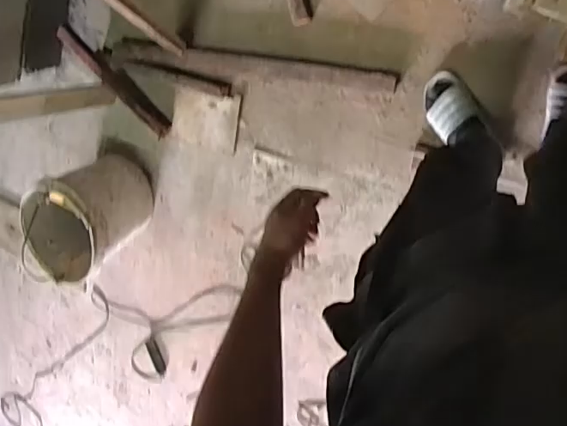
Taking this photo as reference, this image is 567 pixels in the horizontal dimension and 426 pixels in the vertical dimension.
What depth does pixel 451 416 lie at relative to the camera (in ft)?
0.941

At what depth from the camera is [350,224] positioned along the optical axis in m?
1.470

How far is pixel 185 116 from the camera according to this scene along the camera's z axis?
1.479m

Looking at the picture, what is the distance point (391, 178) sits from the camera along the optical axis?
4.493ft

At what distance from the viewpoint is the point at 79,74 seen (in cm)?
153.7

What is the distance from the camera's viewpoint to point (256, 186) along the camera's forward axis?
1.498 meters

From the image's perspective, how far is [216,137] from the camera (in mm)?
1485

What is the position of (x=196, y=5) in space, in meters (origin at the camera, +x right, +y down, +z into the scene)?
(-0.268, -0.532, 1.349)

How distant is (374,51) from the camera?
1.257 metres

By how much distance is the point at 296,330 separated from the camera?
5.288ft

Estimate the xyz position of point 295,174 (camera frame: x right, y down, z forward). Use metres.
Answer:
(0.034, -0.105, 1.460)

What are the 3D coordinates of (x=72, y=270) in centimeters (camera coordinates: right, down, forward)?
(-62.4, 17.2, 143.0)

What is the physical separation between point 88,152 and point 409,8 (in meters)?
1.133
